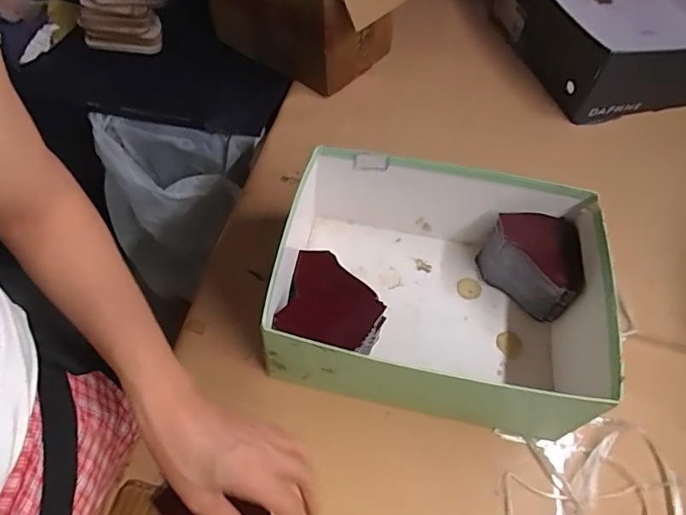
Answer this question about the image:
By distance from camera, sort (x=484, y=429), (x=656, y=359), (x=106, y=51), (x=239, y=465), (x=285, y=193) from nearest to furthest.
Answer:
(x=239, y=465) < (x=484, y=429) < (x=656, y=359) < (x=285, y=193) < (x=106, y=51)

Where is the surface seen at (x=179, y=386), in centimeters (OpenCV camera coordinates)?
(-12.0, 9.4, 35.7)

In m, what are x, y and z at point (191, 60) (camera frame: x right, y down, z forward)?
(-0.266, -0.345, 0.857)

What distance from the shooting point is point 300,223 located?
57.6 centimetres

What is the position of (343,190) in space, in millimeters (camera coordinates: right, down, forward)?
(-1, -79, 588)

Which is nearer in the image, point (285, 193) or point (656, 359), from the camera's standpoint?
point (656, 359)

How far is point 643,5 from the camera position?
933 mm

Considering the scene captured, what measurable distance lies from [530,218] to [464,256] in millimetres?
87

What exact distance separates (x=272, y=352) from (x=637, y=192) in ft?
1.995

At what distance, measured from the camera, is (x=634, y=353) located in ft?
1.831

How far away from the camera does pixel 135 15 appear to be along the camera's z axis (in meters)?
0.801

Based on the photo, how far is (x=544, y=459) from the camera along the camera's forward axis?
48.9 cm

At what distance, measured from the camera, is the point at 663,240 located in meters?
0.750

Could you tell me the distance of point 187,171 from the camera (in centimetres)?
78.2

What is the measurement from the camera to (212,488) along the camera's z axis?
1.124 feet

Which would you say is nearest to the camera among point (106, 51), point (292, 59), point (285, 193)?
point (285, 193)

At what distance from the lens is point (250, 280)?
0.580 m

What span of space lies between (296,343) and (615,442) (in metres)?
0.329

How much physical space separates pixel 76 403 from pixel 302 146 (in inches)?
17.06

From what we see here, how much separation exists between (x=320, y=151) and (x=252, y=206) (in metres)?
0.147

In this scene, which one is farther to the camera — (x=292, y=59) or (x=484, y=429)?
(x=292, y=59)

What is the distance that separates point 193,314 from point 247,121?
1.492ft
